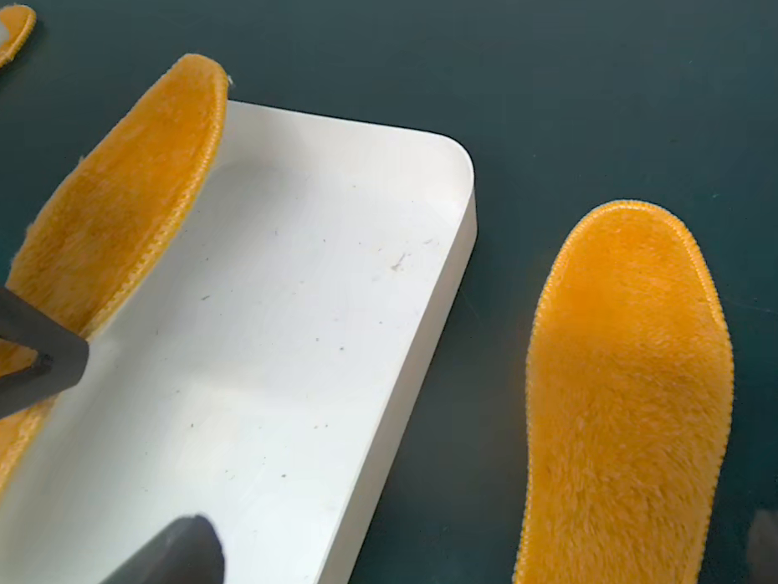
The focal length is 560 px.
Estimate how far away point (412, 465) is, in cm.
23.1
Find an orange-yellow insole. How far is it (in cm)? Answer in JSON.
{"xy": [628, 364], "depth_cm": 22.7}
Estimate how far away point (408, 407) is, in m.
0.237
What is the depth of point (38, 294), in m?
0.233
